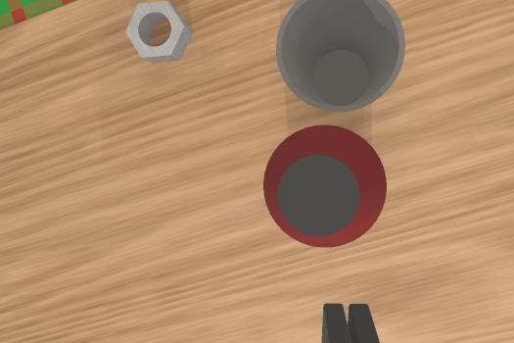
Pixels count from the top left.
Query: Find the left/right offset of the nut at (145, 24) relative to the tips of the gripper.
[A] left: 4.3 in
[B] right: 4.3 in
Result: A
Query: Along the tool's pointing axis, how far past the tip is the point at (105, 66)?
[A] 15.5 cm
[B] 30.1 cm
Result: B
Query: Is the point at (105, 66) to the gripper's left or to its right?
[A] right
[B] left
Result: B
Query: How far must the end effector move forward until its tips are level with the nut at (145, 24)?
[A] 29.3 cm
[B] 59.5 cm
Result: A
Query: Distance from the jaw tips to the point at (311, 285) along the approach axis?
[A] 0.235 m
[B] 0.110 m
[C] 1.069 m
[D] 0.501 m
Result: A
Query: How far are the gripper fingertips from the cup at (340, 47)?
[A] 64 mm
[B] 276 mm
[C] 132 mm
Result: B
